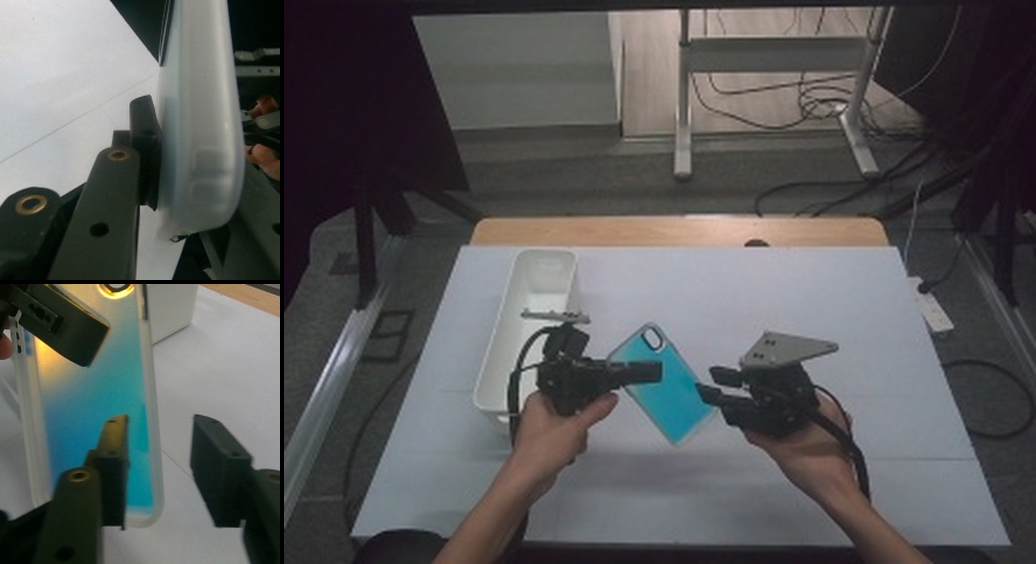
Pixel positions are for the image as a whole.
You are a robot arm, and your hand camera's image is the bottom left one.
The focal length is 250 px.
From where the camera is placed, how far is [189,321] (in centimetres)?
38.7

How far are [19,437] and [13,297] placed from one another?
205mm

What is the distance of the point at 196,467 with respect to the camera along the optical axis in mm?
97

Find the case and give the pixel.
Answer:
[89,411]

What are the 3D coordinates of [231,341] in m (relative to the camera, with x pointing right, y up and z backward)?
(0.133, 0.119, -0.367)

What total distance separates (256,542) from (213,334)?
363mm

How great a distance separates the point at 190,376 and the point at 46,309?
241 millimetres

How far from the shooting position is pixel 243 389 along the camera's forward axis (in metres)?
0.308

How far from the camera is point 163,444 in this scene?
268mm

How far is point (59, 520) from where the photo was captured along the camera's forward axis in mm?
57

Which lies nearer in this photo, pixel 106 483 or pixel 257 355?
pixel 106 483

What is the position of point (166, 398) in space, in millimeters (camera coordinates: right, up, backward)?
(32, 30, -307)

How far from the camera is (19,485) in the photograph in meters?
0.251

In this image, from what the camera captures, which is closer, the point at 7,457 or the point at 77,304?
the point at 77,304

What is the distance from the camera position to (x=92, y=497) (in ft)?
0.210

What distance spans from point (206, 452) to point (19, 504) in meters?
0.214

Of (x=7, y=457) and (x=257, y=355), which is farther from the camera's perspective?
(x=257, y=355)

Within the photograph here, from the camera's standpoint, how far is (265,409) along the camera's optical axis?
0.940ft
